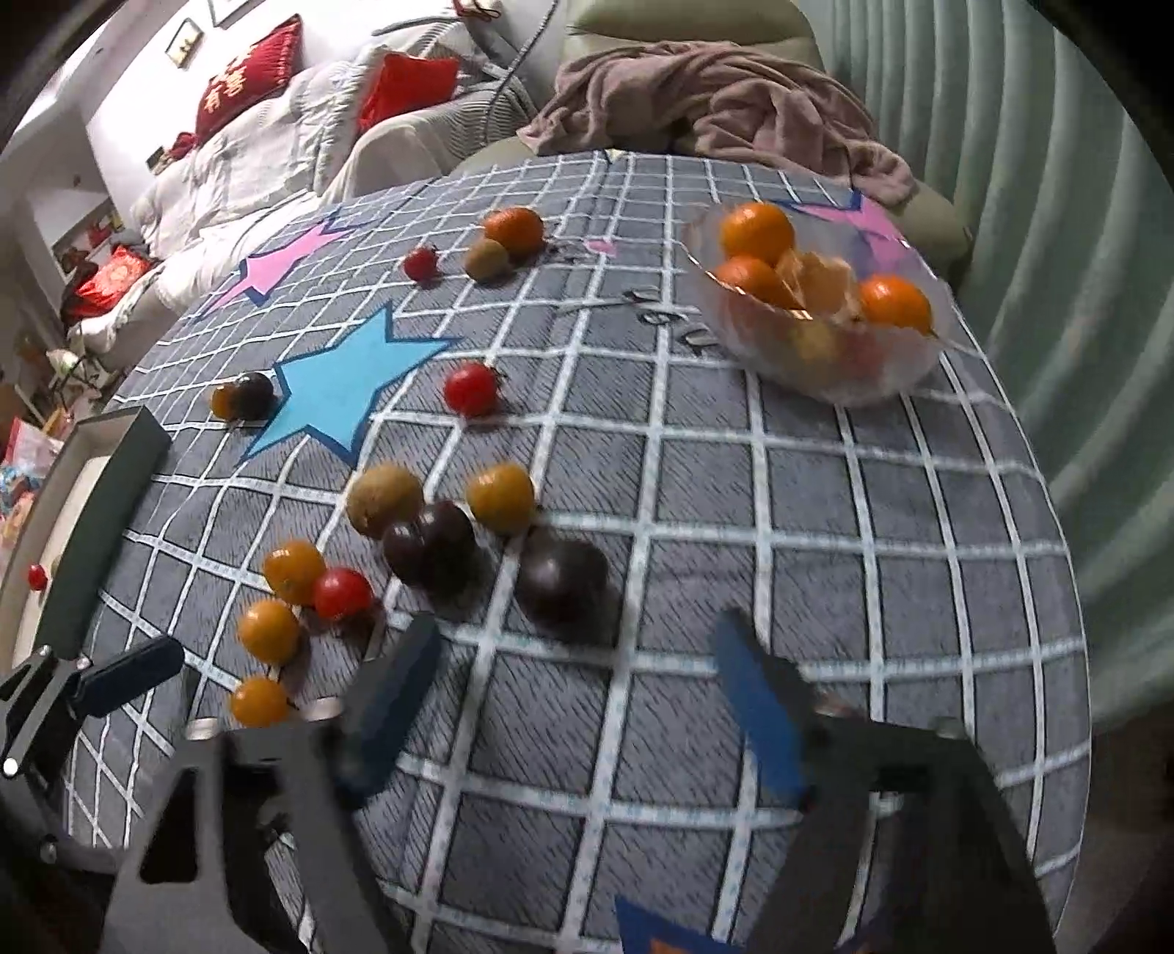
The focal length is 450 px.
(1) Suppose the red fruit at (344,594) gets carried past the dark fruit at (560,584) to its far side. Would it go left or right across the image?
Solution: right
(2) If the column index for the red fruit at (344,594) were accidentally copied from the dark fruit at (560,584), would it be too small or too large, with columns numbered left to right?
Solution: too large
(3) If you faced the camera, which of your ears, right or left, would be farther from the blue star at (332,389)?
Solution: left
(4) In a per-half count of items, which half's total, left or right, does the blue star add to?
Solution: left
